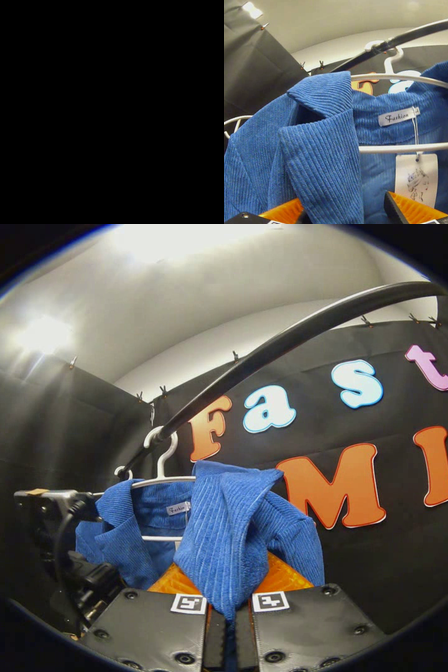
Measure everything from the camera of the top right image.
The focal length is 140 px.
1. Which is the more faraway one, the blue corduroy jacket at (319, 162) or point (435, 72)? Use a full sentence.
Of the pair the blue corduroy jacket at (319, 162) and point (435, 72), the one farther out is point (435, 72).
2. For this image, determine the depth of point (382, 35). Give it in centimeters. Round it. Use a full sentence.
The distance from the camera to point (382, 35) is 167 cm.
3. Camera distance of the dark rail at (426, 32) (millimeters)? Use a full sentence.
In this image, the depth of the dark rail at (426, 32) is roughly 133 mm.
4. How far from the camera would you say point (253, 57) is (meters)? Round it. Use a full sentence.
In camera coordinates, point (253, 57) has a depth of 0.62 m.
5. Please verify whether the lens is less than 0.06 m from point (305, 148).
No
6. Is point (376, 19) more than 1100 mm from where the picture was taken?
Yes
